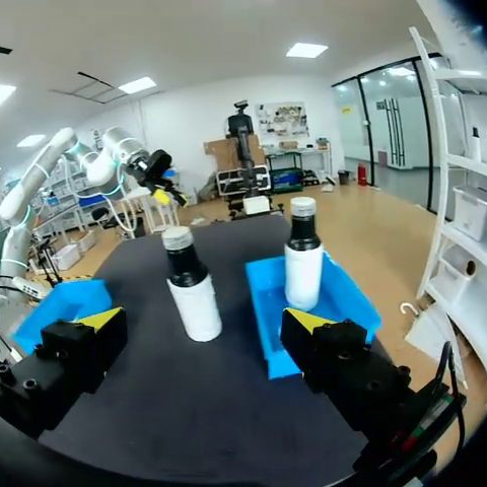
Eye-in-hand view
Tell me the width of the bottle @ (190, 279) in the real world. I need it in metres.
approx. 0.064 m

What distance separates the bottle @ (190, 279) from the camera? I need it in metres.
approx. 0.296 m

